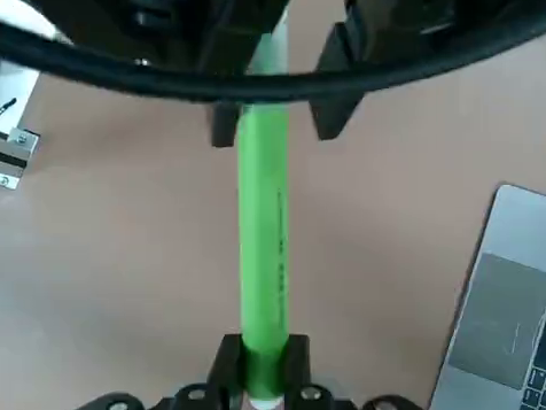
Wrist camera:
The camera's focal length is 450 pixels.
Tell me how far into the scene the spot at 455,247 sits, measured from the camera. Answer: 20 in.
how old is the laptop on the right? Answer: Can't tell the laptop's age from the photo.
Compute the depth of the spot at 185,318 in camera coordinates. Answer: 21 in.
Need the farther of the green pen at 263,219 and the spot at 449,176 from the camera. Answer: The spot at 449,176.
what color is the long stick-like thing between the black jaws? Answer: bright green
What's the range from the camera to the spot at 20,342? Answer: 22 in.
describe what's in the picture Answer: A bright green stick-like object with small printed text sits between black gripper parts above a beige-pink surface, with part of a silver laptop on the right and a metal piece at the left edge.
